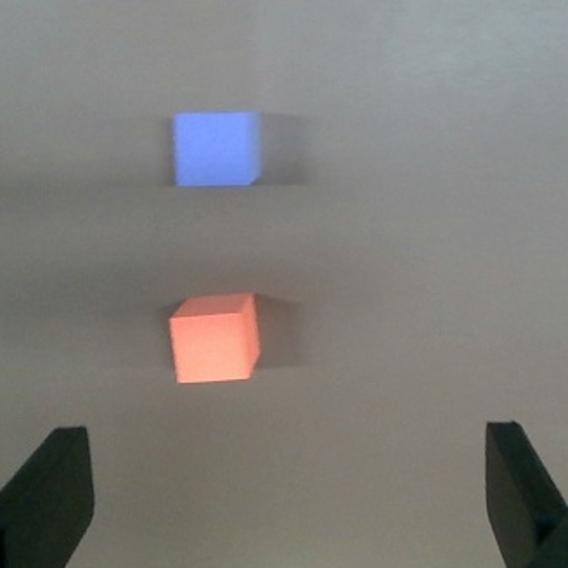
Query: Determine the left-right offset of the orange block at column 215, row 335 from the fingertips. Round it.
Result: left by 0.09m
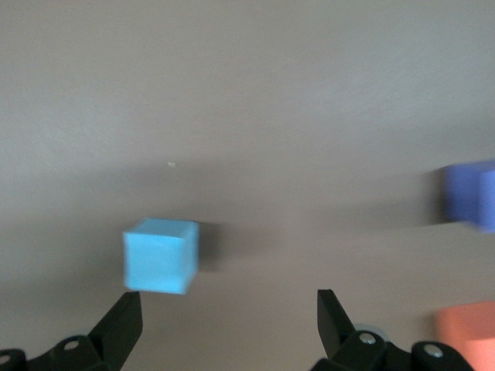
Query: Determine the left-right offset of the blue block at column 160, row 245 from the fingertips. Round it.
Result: left by 0.08m
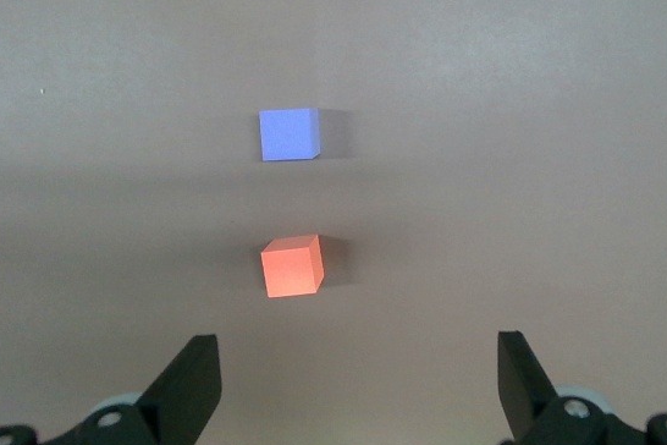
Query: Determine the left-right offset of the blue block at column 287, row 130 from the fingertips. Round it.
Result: left by 0.11m
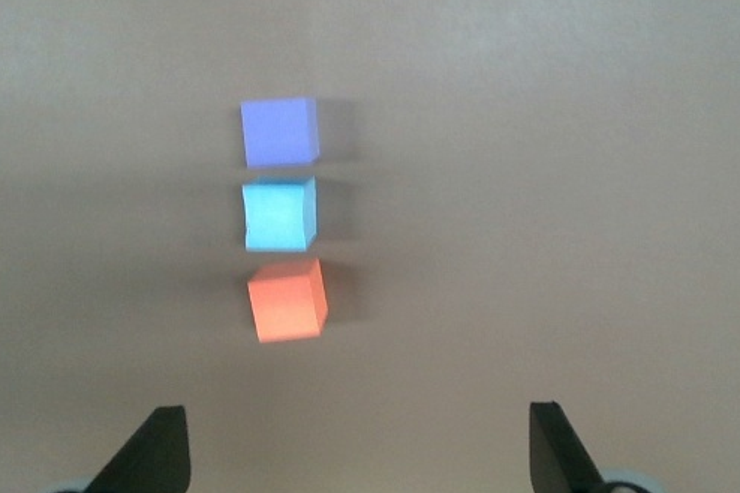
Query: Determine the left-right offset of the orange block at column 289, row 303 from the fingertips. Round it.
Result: left by 0.09m
